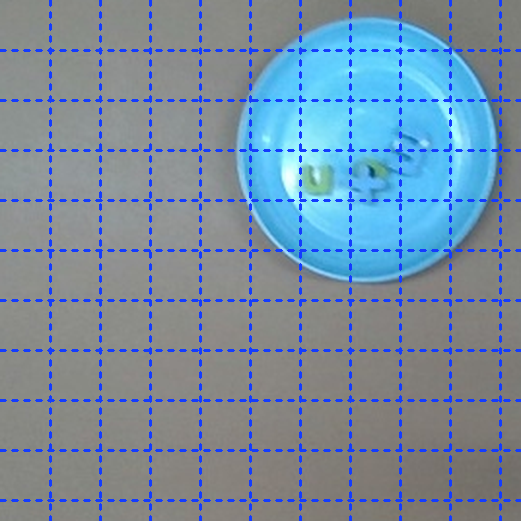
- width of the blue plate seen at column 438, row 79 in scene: 0.202m
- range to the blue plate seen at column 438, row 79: 0.583m
